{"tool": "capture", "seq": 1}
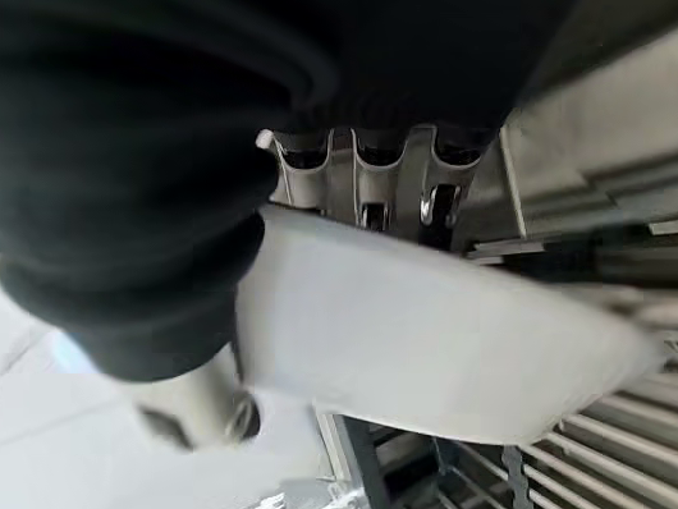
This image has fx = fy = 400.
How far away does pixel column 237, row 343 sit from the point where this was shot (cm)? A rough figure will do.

In this image, the depth of pixel column 237, row 343 is roughly 10 cm.

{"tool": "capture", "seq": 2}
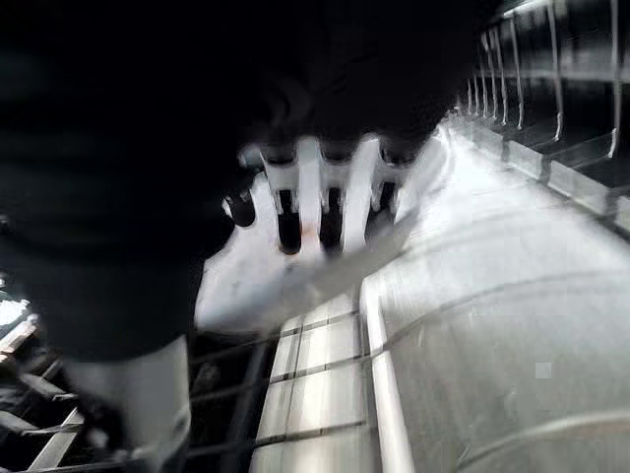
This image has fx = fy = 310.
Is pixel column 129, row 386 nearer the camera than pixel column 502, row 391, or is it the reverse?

Comparing pixel column 129, row 386 and pixel column 502, row 391, the smaller distance from the camera belongs to pixel column 129, row 386.

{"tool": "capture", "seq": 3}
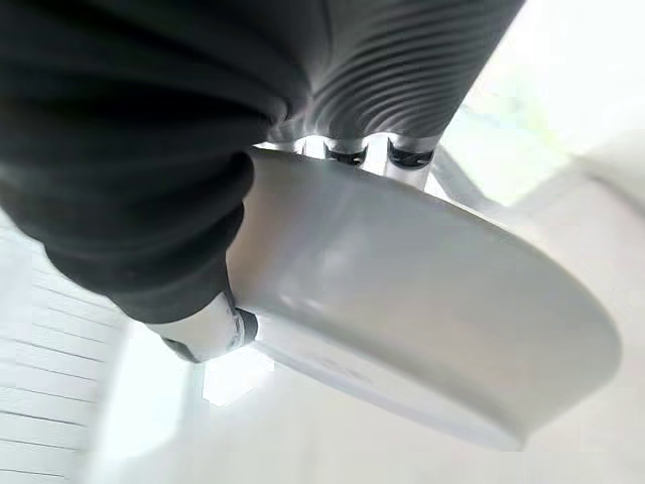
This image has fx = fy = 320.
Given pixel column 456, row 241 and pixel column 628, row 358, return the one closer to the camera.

Checking pixel column 456, row 241 against pixel column 628, row 358, the one with less depth is pixel column 456, row 241.

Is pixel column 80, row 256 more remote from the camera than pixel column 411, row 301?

no

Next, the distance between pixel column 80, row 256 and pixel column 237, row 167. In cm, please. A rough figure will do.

From pixel column 80, row 256 to pixel column 237, row 167 it is 3 cm.

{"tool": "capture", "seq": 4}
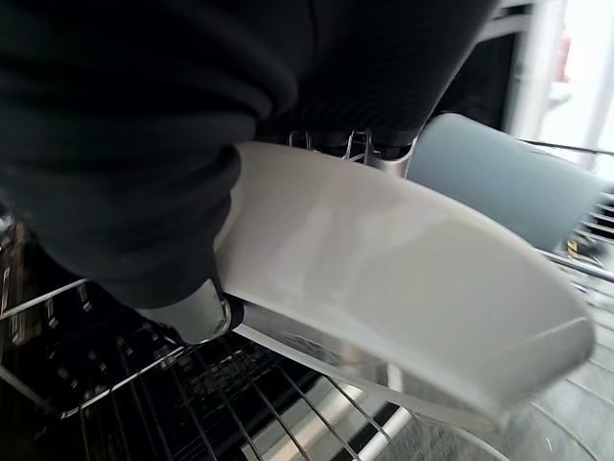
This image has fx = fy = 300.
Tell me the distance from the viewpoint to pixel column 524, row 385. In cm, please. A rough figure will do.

Pixel column 524, row 385 is at a depth of 9 cm.

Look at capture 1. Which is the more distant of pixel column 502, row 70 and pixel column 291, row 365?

Comparing pixel column 291, row 365 and pixel column 502, row 70, the more distant object is pixel column 291, row 365.

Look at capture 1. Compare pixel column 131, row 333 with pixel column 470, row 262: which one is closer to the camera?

Measured from the camera, the closer of pixel column 131, row 333 and pixel column 470, row 262 is pixel column 131, row 333.

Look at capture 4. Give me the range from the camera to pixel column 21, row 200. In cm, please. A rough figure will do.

By my estimate, pixel column 21, row 200 is 5 cm from the camera.

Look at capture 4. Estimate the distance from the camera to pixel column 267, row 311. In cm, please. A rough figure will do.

Pixel column 267, row 311 sits 11 cm from the camera.

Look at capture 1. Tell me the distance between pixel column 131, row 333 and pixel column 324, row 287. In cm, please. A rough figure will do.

The Euclidean distance from pixel column 131, row 333 to pixel column 324, row 287 measures 4 cm.

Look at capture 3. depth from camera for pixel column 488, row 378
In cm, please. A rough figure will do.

The distance between the lens and pixel column 488, row 378 is 10 cm.

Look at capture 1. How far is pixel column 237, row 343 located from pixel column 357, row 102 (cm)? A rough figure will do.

Straight-line distance, pixel column 237, row 343 to pixel column 357, row 102: 6 cm.

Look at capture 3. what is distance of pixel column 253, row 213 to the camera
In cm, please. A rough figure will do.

Seen from the camera, pixel column 253, row 213 lies at a depth of 10 cm.

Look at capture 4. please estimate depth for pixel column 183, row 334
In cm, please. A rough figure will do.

Seen from the camera, pixel column 183, row 334 lies at a depth of 10 cm.

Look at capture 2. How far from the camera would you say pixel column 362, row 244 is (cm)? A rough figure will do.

By my estimate, pixel column 362, row 244 is 12 cm from the camera.

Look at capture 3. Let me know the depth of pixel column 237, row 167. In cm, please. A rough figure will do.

From where the picture was taken, pixel column 237, row 167 is about 7 cm away.

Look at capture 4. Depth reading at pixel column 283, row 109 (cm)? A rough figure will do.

Seen from the camera, pixel column 283, row 109 lies at a depth of 7 cm.

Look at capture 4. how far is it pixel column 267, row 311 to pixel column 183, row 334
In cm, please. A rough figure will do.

The straight-line distance between pixel column 267, row 311 and pixel column 183, row 334 is 3 cm.

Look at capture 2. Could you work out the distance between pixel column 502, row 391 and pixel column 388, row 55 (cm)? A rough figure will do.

The segment joining pixel column 502, row 391 and pixel column 388, row 55 has a length of 18 cm.

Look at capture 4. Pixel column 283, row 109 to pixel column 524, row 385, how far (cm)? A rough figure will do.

The actual distance between pixel column 283, row 109 and pixel column 524, row 385 is close to 11 cm.

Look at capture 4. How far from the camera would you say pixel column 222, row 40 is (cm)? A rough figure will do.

Pixel column 222, row 40 lies at roughly 4 cm from the camera.

